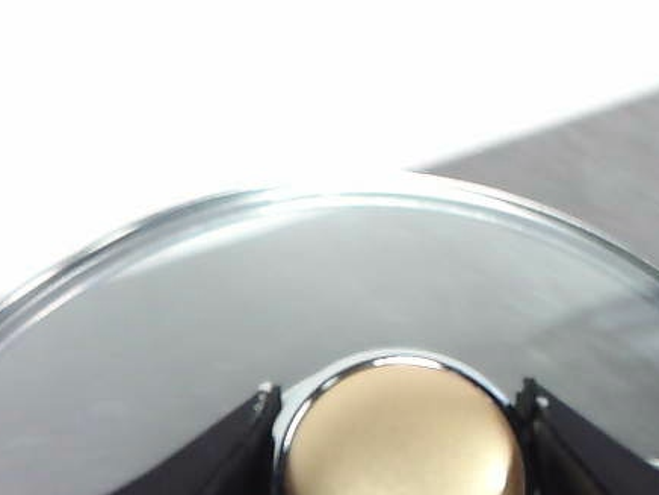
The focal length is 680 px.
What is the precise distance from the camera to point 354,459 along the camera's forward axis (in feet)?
0.333

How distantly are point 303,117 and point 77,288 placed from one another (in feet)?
1.848

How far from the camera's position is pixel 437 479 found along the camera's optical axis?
9.9 cm

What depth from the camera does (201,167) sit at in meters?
0.747

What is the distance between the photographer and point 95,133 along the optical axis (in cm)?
68.3

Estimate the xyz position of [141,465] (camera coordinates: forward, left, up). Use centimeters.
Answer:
(27.3, 7.2, -8.4)

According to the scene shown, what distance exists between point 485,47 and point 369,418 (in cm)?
79.5

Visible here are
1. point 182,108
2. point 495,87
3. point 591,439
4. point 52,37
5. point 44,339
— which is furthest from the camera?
point 495,87

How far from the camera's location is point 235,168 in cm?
76.6

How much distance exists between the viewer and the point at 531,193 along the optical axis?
80.1 cm

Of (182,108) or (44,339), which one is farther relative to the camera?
(182,108)

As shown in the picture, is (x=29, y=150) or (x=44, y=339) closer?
(x=44, y=339)

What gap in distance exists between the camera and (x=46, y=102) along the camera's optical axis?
2.125 ft

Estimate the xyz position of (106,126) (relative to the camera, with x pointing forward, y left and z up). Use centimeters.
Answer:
(68.3, 21.0, 11.4)

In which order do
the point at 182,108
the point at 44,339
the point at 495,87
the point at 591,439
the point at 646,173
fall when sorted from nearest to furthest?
1. the point at 591,439
2. the point at 44,339
3. the point at 182,108
4. the point at 646,173
5. the point at 495,87

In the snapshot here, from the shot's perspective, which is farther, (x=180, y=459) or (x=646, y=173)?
(x=646, y=173)

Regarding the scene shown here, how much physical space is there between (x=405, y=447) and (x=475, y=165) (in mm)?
798

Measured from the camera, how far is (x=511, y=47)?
84.8cm

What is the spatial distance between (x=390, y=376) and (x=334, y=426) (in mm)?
13

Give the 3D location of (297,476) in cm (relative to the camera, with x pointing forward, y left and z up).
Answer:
(10.2, 0.5, -3.4)

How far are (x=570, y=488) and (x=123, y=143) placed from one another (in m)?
0.662

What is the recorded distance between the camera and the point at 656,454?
0.863 ft

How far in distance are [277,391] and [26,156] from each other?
1.994ft
